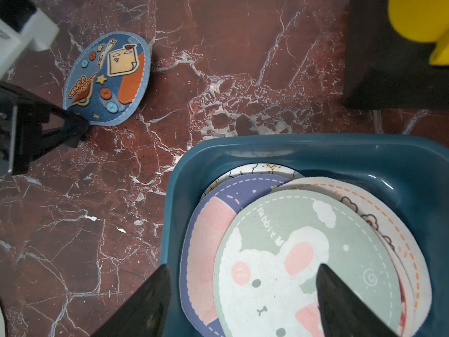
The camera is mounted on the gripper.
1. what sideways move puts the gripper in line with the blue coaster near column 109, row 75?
186 millimeters left.
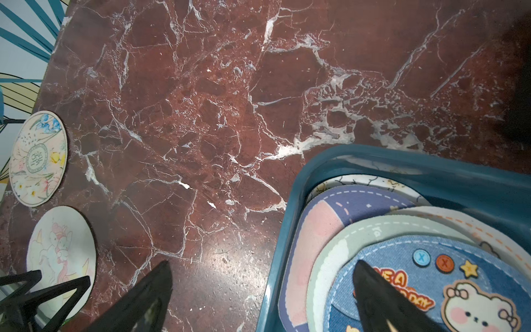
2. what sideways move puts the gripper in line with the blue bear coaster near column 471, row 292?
178 millimeters right.
